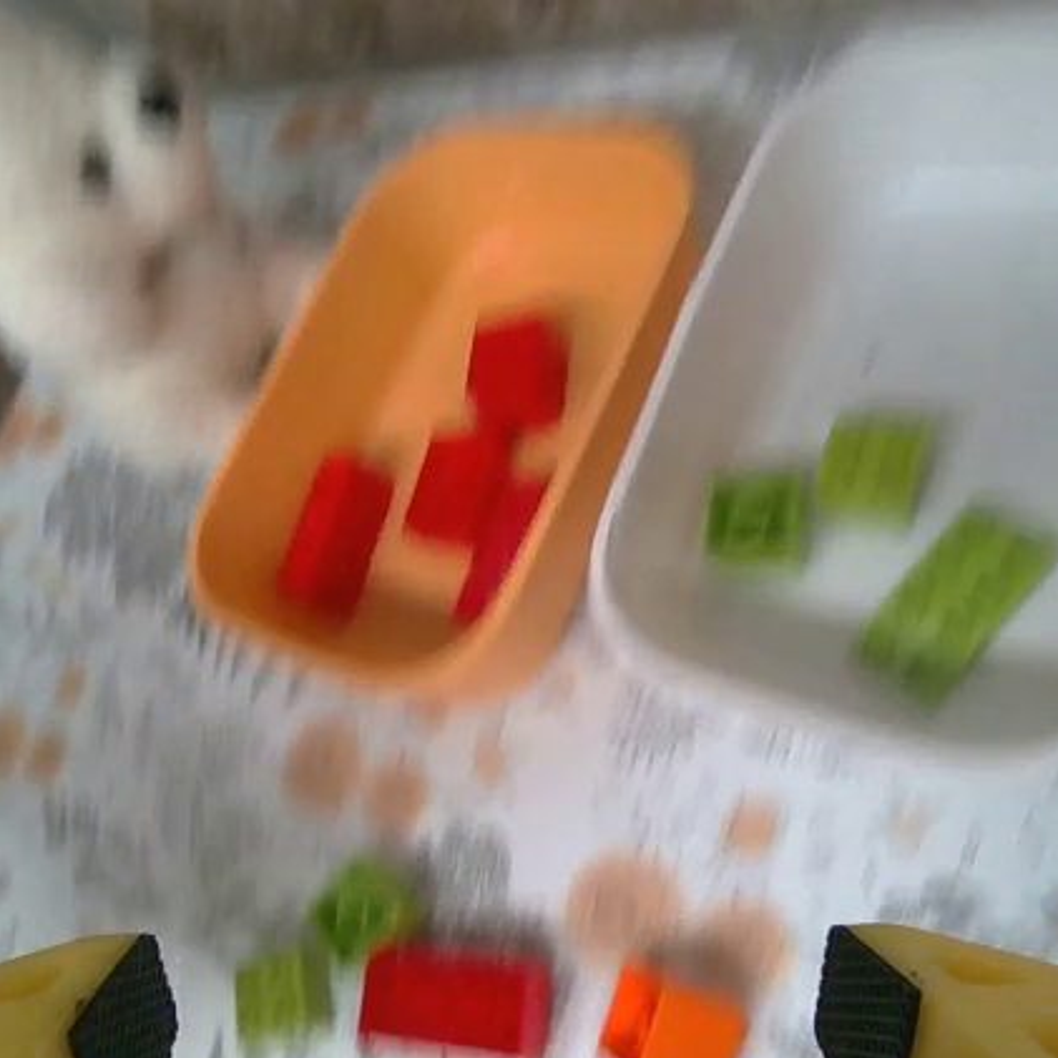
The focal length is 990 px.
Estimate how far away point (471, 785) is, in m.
0.38
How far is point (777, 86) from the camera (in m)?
0.45
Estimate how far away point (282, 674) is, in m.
0.45
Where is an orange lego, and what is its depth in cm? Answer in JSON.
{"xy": [674, 1036], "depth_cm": 29.0}
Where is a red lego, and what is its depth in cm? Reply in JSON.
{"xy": [430, 993], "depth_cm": 33.5}
